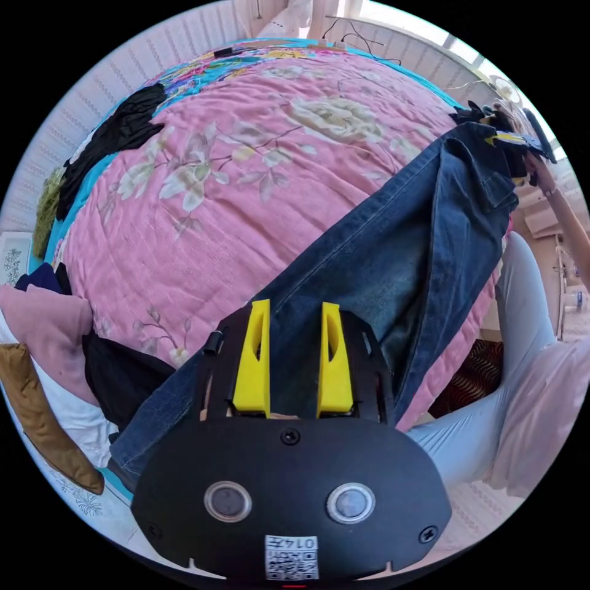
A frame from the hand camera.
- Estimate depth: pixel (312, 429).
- 4.8 centimeters.
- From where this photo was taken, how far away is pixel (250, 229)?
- 16.9 centimeters.
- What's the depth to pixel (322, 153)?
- 17.7 centimeters.
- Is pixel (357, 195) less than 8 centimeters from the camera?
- No.
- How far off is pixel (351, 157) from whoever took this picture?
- 17.7 centimeters.
